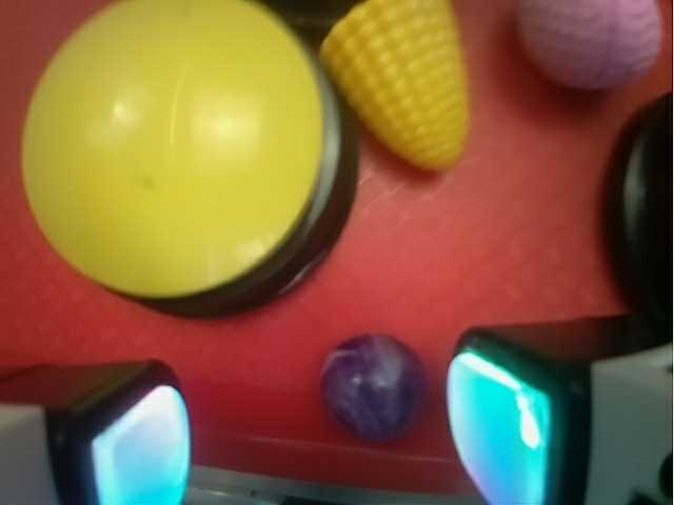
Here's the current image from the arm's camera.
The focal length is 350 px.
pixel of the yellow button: <173, 142>
